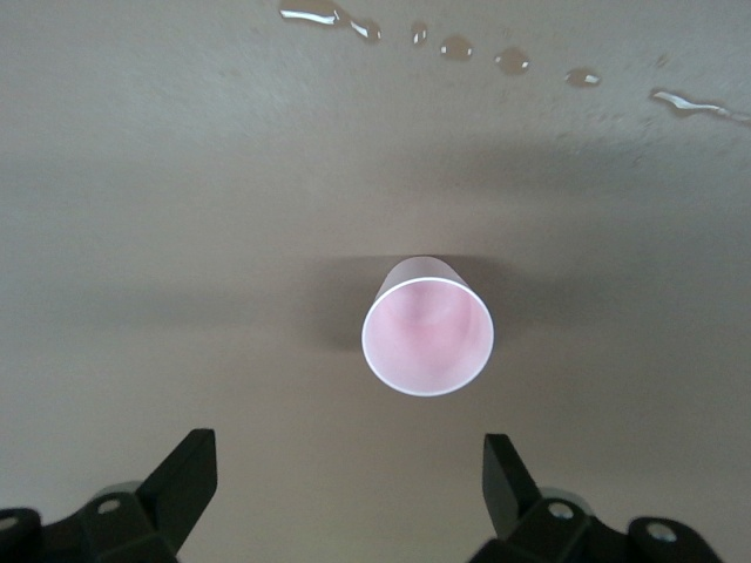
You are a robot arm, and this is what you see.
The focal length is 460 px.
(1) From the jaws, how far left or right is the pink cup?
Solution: 4.8 centimetres to the right.
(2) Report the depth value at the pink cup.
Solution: About 34.9 centimetres.
